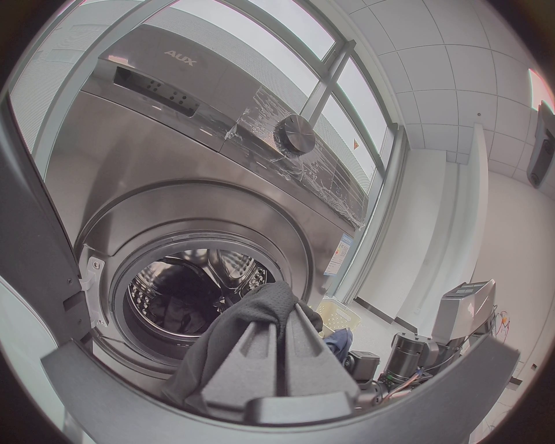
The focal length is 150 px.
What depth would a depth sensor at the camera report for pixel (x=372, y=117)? Looks like 155.3 centimetres.
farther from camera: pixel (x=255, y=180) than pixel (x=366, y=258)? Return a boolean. False
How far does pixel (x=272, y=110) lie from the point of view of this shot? That's 17.4 centimetres.
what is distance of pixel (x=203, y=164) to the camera The camera is 15.4 centimetres from pixel (x=203, y=164).
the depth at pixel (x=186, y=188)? I'd estimate 15.8 centimetres.
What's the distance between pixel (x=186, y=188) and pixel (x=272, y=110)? Straight line: 15.0 centimetres.
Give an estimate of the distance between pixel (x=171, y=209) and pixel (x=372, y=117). Around 241.1 centimetres, point to point.
